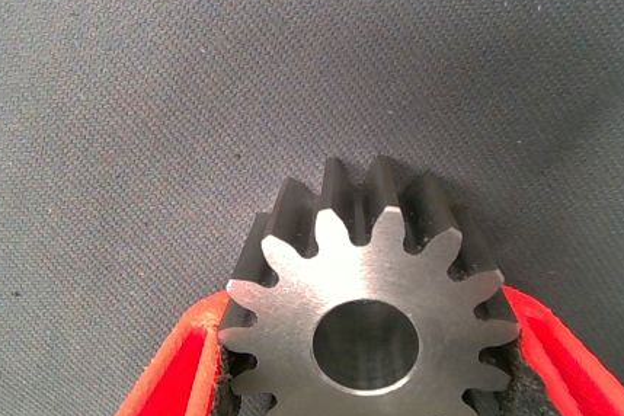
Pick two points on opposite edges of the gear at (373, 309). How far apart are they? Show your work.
Physical span ~ 3.6 cm
Edges: (252, 393), (459, 250)
Apparent span = sqrt((459 - 252)**2 + (393 - 250)**2) = 252 px
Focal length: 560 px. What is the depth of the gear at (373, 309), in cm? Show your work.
Distance from the camera = focal length * physical span / apparent span = 560 * 3.6 / 252 = 8.0 cm
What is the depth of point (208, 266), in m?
0.10
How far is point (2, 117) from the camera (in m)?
0.10
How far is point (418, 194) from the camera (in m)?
0.09
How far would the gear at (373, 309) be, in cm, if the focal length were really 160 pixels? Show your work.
Distance from the camera = focal length * physical span / apparent span = 160 * 3.6 / 252 = 2.3 cm
